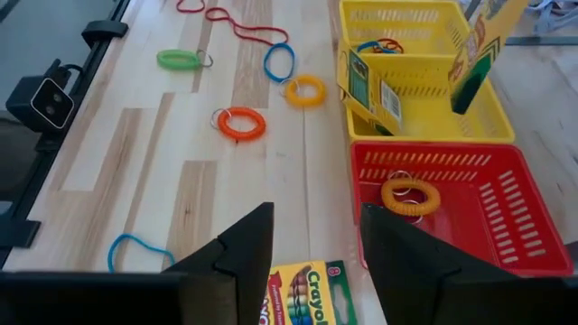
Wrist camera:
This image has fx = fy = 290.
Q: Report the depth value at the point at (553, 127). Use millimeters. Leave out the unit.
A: 344
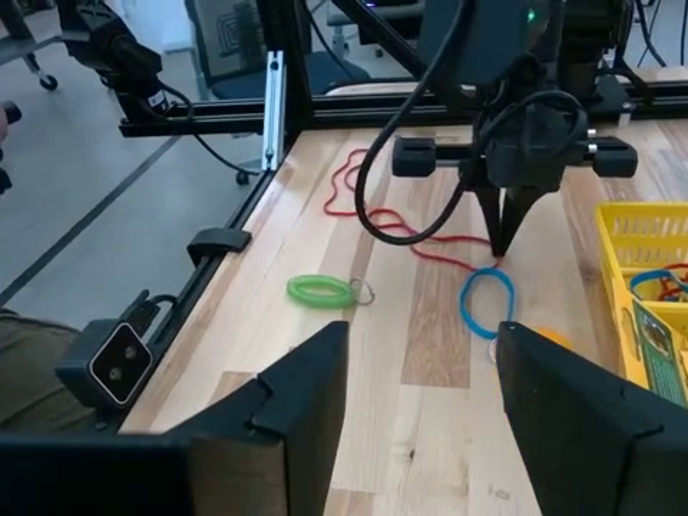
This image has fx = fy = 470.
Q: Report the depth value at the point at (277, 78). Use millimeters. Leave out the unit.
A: 588
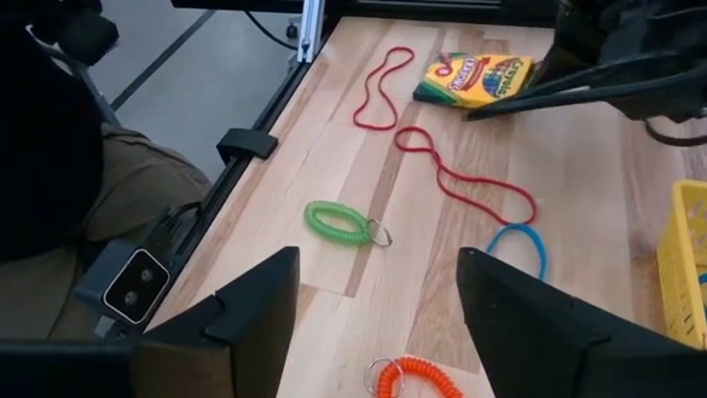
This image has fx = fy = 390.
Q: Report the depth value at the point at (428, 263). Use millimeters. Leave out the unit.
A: 295
